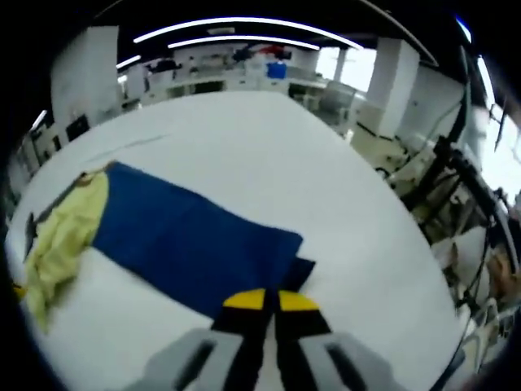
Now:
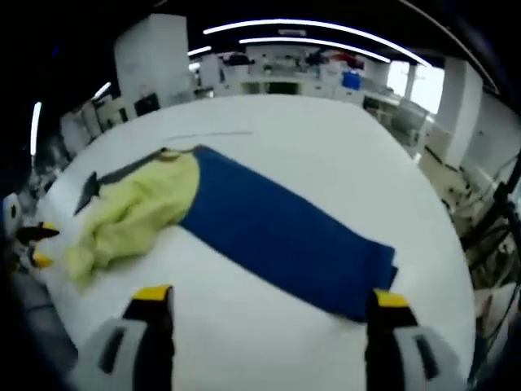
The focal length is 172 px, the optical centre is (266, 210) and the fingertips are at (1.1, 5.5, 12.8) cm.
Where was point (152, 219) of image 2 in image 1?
[67, 244]
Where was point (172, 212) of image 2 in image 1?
[83, 234]
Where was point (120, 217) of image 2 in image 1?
[47, 247]
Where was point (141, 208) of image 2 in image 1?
[58, 237]
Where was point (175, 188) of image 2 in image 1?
[86, 210]
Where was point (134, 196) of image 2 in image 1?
[55, 226]
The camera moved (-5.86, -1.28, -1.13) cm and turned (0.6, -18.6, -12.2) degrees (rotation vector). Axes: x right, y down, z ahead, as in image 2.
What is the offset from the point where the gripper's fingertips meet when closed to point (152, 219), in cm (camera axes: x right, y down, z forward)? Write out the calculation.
In image 1: (67, 244)
Lens distortion: too large to triangulate
Depth by eye ≈ 19.2 cm
Right of the camera ≈ -15.3 cm
Down from the camera ≈ 1.2 cm
From the fingertips = (right, down, depth) - fingertips = (-15.3, 1.2, 19.2) - (1.1, 5.5, 12.8) = (-16.4, -4.3, 6.4) cm
Between the fingers? no
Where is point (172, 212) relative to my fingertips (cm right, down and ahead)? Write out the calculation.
In image 1: (83, 234)
Lens distortion: too large to triangulate
Depth by eye ≈ 20.6 cm
Right of the camera ≈ -12.8 cm
Down from the camera ≈ 0.2 cm
From the fingertips = (right, down, depth) - fingertips = (-12.8, 0.2, 20.6) - (1.1, 5.5, 12.8) = (-13.9, -5.3, 7.8) cm
Between the fingers? no
